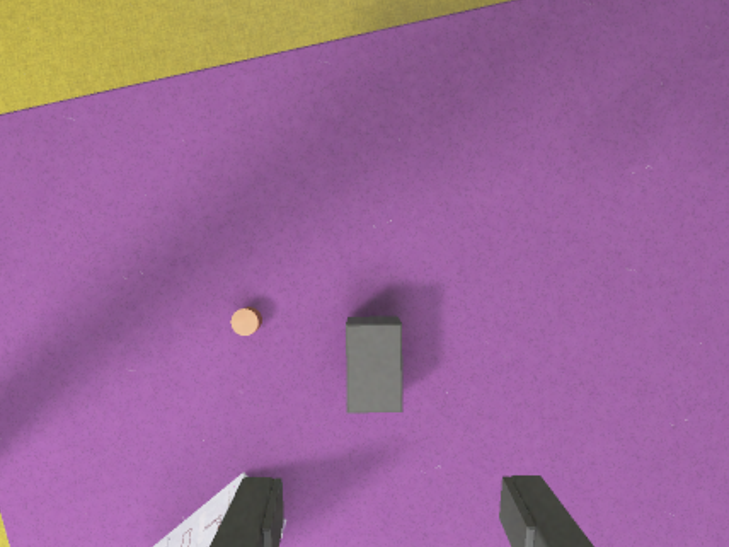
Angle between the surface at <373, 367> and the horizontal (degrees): 0°
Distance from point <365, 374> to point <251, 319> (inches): 3.4 inches
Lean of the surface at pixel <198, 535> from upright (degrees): 20°
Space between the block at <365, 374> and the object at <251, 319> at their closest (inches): 2.4 inches
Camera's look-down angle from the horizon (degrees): 89°
